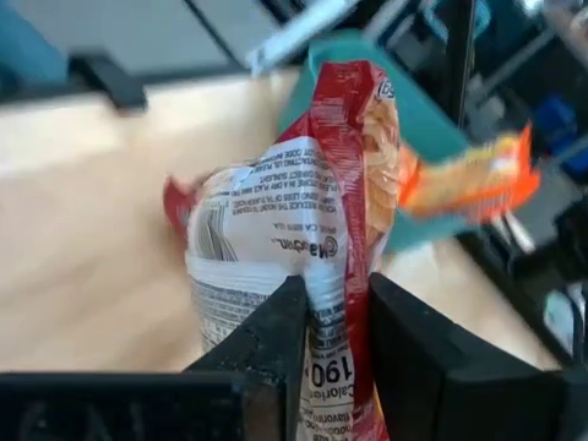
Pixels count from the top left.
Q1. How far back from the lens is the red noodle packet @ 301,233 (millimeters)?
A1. 98mm

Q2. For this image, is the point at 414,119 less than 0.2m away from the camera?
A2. No

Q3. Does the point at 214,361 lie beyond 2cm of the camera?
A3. Yes

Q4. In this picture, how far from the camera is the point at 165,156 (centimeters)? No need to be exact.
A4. 29cm

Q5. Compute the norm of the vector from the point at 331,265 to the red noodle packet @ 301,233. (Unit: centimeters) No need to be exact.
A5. 1cm

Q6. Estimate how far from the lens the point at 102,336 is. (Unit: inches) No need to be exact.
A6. 8in

